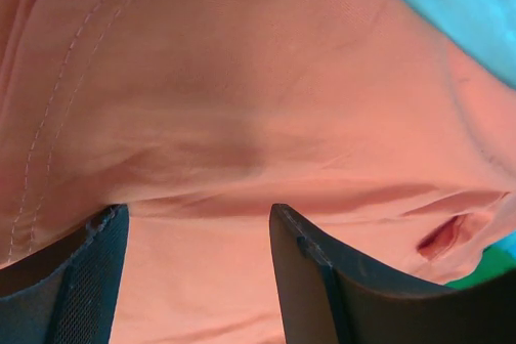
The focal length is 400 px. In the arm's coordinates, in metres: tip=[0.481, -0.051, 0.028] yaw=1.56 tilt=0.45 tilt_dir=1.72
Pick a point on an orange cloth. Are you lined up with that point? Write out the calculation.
Orange cloth: pixel (201, 67)
Where the gripper would land: (194, 194)
Gap right in the picture ≈ 0.004 m
Gap up in the picture ≈ 0.053 m
Picture right, in the arm's axes = (cos(yaw), sin(yaw)) = (cos(1.56), sin(1.56)) = (0.011, 1.000)
Picture up, in the arm's axes = (-sin(yaw), cos(yaw)) = (-1.000, 0.011)
Move = gap right · picture right + gap up · picture up = 0.004 · (0.011, 1.000) + 0.053 · (-1.000, 0.011) = (-0.053, 0.005) m
Target = tip + move = (0.481, -0.051) + (-0.053, 0.005) = (0.428, -0.046) m
Distance to move = √((-0.053)² + 0.005²) = 0.053 m
Lined up (within 0.02 m)? 0.053 ≥ 0.02, so no
